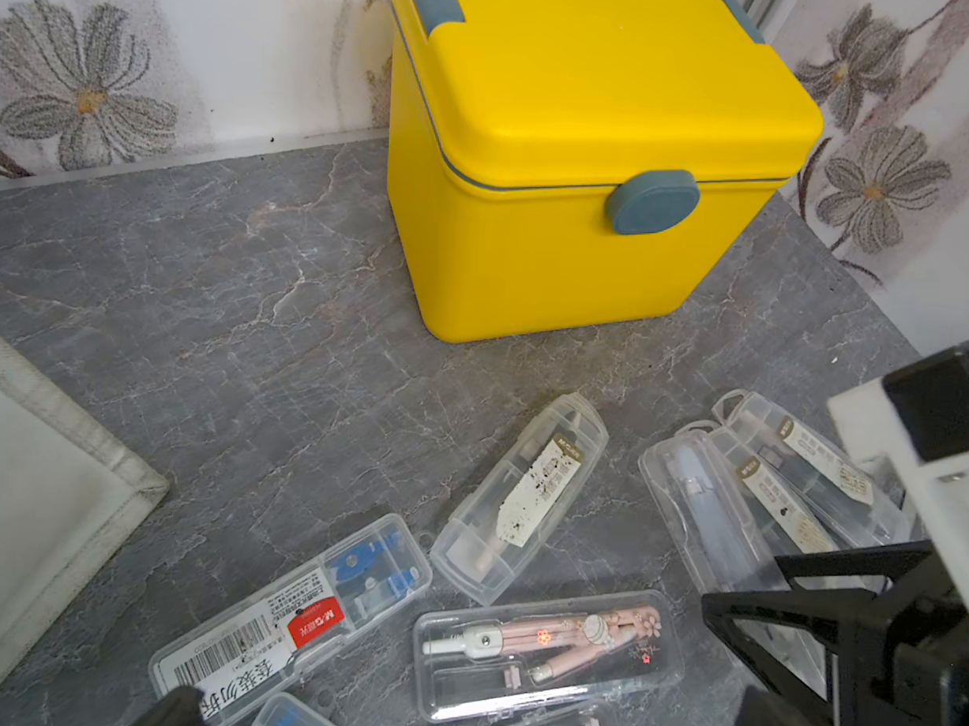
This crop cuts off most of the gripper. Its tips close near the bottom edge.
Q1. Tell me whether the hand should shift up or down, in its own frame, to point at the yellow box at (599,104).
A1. up

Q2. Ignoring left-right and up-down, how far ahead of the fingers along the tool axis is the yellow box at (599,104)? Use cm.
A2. 20.2

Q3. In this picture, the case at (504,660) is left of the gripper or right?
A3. right

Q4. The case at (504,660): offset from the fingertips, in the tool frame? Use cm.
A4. 1.6 to the right, 13.4 down, 12.1 forward

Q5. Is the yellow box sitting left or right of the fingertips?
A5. right

